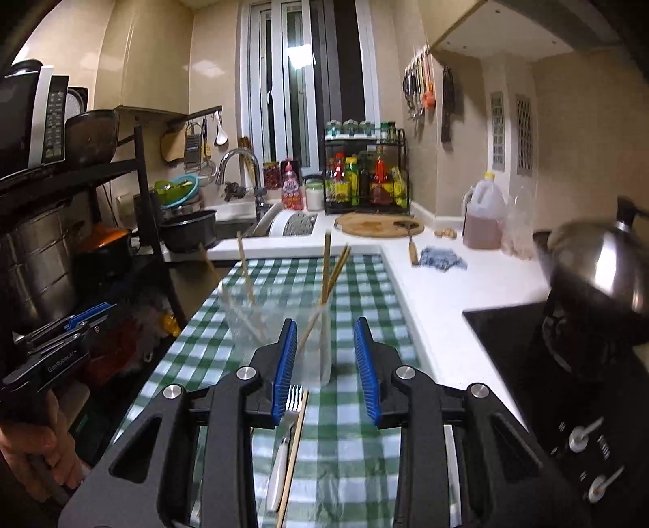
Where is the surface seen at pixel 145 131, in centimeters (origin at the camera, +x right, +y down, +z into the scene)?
(-100.0, -74.8, 96.6)

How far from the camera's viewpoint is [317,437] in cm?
27.5

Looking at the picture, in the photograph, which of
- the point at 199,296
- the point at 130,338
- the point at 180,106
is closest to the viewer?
the point at 130,338

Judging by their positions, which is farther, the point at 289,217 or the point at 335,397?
the point at 289,217

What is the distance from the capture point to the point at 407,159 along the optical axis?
3.573 feet

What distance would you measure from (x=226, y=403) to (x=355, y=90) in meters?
1.477

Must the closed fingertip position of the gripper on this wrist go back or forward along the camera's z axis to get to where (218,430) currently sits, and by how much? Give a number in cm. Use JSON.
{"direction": "back", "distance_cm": 7.7}

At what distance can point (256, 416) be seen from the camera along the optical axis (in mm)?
64

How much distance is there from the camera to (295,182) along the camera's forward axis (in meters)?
1.203

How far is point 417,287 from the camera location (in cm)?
51.5

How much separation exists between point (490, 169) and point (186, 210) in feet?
4.690

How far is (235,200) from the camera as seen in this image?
3.822 ft

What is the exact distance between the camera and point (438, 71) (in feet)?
1.988

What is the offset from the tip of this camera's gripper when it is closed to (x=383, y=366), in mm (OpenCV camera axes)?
(20, 0, -45)

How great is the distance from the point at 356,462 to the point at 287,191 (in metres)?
1.176

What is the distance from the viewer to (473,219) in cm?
67.5

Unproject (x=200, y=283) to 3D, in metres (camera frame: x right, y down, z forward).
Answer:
(-0.479, 0.068, 0.879)

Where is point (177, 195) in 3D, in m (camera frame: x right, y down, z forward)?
(-0.750, -0.358, 1.078)

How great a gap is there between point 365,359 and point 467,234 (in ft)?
2.558

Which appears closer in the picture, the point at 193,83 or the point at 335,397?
the point at 335,397

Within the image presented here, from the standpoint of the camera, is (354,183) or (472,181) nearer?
(472,181)

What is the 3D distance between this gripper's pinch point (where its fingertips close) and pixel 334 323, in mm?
389

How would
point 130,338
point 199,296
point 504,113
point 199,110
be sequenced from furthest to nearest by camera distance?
point 199,110 → point 199,296 → point 130,338 → point 504,113

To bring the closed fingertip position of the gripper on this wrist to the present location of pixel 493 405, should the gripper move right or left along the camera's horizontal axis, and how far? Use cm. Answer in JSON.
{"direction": "right", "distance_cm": 5.2}

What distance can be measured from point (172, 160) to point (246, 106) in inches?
21.44

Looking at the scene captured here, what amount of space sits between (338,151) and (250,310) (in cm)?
100.8

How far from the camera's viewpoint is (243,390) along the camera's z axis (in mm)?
70
